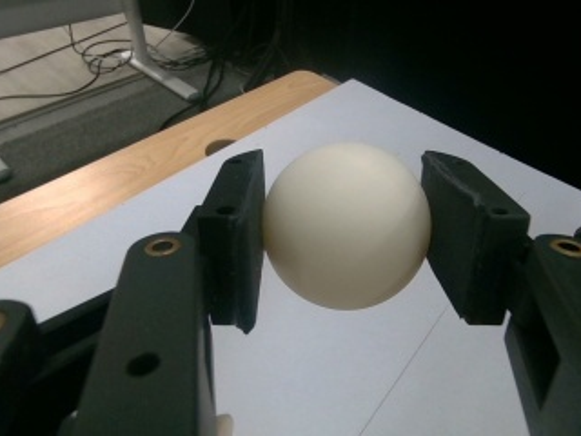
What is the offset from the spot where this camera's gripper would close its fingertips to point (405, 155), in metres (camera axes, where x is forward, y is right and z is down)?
(0.385, 0.135, -0.075)

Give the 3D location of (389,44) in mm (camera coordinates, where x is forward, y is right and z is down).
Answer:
(1352, 347, -607)

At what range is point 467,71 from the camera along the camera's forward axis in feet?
3.734

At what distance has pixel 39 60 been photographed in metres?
1.968

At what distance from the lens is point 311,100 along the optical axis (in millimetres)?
607

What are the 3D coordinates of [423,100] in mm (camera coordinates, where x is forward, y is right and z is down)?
(1309, 455, -399)

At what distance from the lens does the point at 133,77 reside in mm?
1928

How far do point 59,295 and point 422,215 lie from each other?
0.322m

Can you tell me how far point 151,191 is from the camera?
41.6 cm

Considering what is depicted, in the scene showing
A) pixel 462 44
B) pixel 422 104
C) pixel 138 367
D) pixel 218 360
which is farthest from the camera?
pixel 422 104

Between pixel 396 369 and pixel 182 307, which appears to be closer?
pixel 182 307

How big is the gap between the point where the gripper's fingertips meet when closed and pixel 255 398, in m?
0.219

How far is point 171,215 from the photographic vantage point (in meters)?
0.395

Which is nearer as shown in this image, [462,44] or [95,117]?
[462,44]

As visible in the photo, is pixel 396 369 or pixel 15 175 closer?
pixel 396 369

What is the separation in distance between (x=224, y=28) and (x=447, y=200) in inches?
78.76

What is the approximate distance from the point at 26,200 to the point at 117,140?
4.118ft

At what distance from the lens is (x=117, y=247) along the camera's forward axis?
1.192 feet

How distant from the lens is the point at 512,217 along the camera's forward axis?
7.7cm

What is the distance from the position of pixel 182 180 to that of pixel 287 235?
0.352 metres

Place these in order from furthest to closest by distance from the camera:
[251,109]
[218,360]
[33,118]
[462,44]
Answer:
[33,118] > [462,44] > [251,109] > [218,360]

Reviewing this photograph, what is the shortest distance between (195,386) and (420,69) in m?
1.408

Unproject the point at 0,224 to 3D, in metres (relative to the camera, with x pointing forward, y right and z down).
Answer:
(0.403, -0.283, 0.006)

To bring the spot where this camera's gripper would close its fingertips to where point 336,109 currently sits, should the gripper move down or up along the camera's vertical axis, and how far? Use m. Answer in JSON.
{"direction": "up", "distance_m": 0.148}

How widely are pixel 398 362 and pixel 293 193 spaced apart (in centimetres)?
24.8

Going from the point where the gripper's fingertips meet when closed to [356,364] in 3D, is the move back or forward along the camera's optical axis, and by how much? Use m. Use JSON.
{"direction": "forward", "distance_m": 0.193}

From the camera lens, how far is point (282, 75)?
1601 mm
